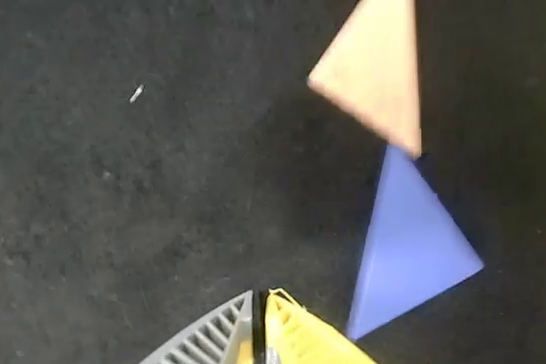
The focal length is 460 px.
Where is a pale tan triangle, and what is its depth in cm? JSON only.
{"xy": [365, 72], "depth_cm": 11.4}
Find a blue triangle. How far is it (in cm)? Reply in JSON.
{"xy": [418, 255], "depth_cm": 14.1}
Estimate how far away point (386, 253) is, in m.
0.14
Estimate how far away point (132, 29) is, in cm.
11.0
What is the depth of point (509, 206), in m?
0.13
